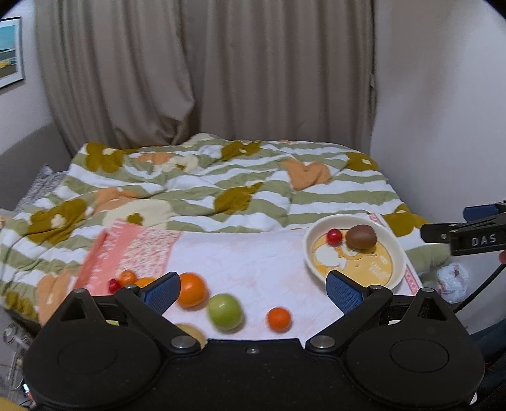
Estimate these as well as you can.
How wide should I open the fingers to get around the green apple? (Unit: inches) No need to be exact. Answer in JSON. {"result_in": 2}
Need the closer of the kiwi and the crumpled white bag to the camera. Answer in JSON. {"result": "kiwi"}
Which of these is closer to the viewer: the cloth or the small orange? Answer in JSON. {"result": "small orange"}
